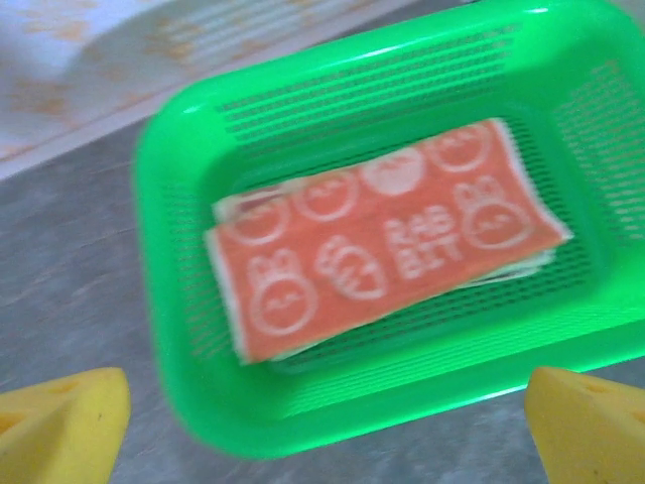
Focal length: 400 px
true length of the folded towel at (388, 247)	258 mm
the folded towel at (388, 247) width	119 mm
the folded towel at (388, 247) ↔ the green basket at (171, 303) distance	161 mm
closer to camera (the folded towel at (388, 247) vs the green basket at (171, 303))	the green basket
